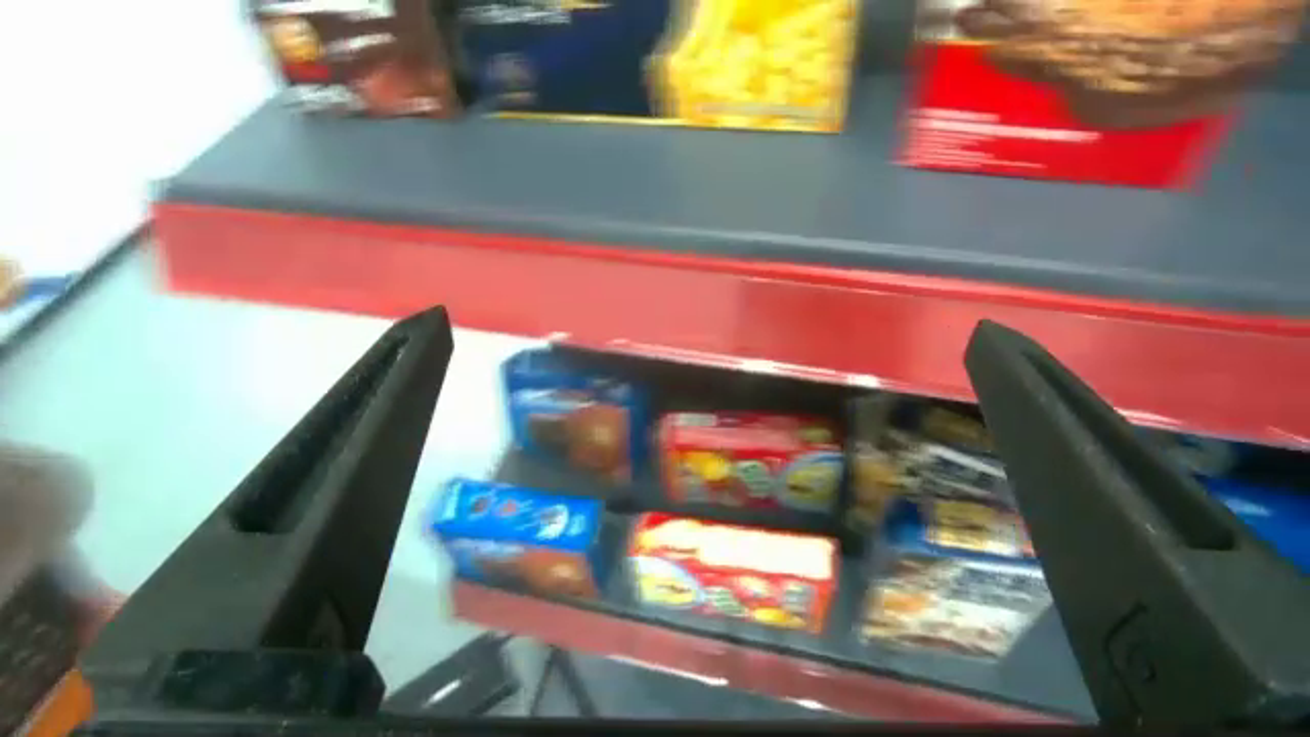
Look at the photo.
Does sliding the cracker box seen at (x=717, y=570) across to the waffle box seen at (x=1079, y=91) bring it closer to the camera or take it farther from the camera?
closer

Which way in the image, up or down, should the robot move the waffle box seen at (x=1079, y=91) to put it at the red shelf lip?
down

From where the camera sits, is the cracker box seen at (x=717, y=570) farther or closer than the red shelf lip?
farther

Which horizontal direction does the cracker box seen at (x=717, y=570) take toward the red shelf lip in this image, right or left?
right

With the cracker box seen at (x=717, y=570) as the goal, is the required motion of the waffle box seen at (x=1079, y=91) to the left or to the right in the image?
left

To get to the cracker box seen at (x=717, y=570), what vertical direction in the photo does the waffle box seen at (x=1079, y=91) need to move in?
down

